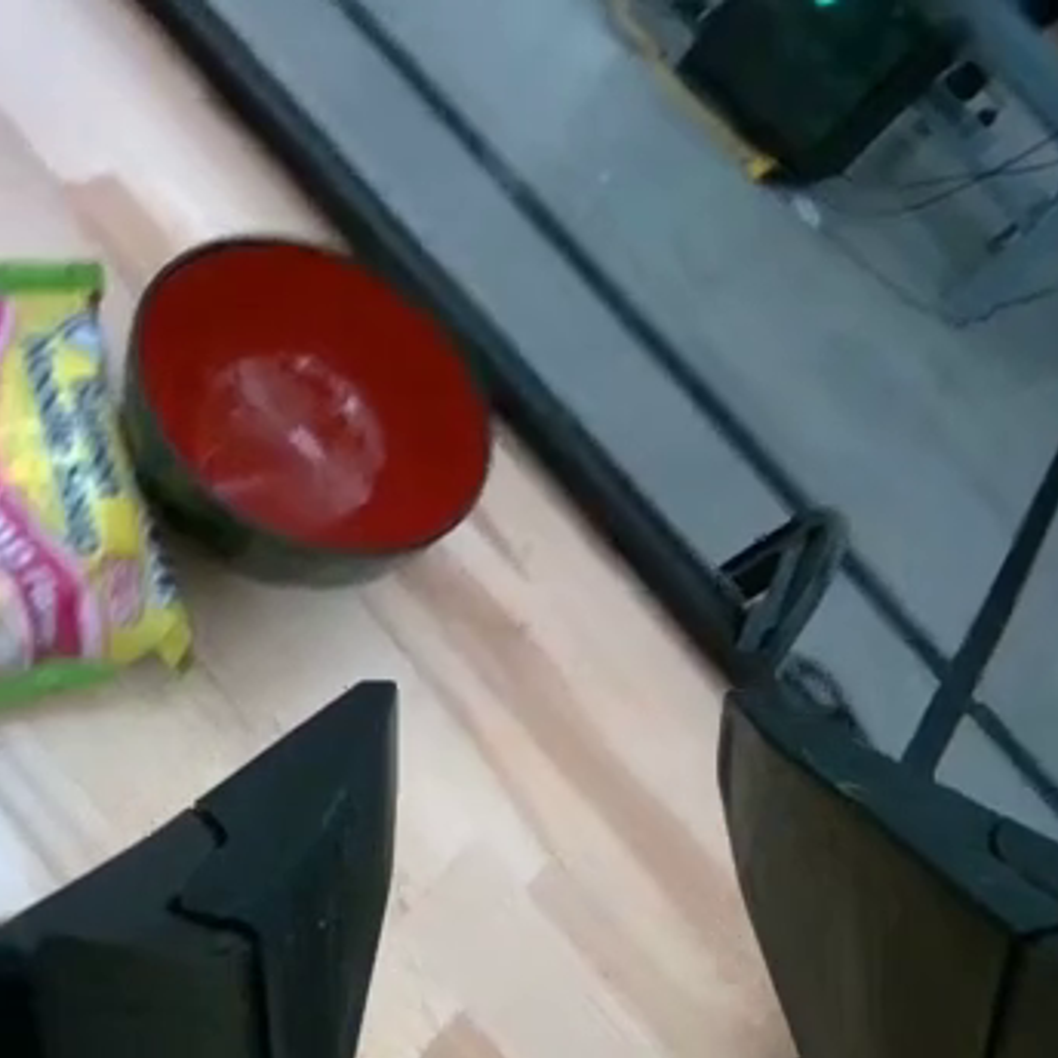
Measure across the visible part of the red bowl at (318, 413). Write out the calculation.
Physical size ≈ 11.1 cm
Edge pixels: (138, 386), (488, 411)
Apparent size = √((488 − 138)² + (411 − 386)²) = 351 px
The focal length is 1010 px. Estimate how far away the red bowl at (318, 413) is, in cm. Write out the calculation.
Depth = focal length × physical size ÷ apparent size = 1010 × 11.1 ÷ 351 = 31.9 cm
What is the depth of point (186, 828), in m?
0.072
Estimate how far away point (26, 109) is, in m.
0.384
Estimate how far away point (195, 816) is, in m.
0.074
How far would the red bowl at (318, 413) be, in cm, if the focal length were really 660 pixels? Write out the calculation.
Depth = focal length × physical size ÷ apparent size = 660 × 11.1 ÷ 351 = 20.9 cm
